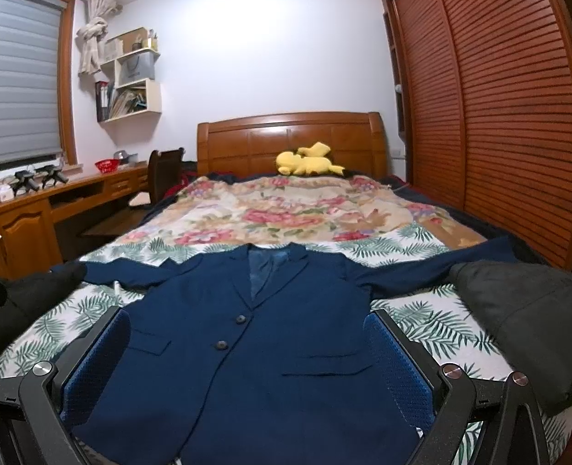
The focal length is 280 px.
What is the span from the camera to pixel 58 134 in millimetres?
1506

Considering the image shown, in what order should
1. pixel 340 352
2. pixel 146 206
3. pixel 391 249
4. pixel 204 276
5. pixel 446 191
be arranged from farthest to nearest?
pixel 146 206, pixel 446 191, pixel 391 249, pixel 204 276, pixel 340 352

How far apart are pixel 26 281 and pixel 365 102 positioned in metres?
2.33

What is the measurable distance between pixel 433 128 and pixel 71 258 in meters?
2.20

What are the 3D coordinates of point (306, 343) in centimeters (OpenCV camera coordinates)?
(3.6, 17.1, 41.5)

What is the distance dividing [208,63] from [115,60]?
0.84 metres

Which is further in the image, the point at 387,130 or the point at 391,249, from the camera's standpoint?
the point at 387,130

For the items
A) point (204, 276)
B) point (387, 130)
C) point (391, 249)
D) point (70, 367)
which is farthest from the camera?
point (387, 130)

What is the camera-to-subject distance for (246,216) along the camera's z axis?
1.26m

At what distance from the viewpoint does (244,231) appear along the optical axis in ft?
3.43

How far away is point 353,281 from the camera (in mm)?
582

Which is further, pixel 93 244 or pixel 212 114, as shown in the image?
pixel 212 114

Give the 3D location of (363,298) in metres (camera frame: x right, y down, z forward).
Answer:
(0.153, 0.127, 0.525)

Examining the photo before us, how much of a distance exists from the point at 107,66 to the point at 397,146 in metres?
2.59

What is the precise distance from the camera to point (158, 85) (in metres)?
1.99

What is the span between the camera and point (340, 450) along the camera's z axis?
22.8 cm

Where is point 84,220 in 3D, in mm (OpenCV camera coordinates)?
(-1256, -71, 1443)

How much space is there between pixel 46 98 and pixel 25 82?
0.24 metres

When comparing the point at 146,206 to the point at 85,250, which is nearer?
the point at 85,250

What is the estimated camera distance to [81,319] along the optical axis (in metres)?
0.44

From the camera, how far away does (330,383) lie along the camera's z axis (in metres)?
0.33

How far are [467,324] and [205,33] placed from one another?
2548 mm

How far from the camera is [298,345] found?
0.41m
